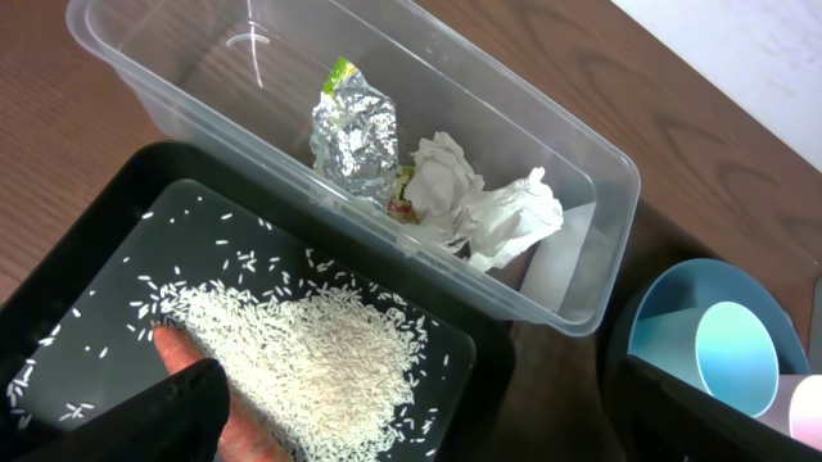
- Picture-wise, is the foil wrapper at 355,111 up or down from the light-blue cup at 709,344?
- up
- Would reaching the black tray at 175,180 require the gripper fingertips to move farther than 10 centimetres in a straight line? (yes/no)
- yes
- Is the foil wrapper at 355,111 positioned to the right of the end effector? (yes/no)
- no
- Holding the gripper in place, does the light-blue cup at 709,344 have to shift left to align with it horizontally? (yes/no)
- yes
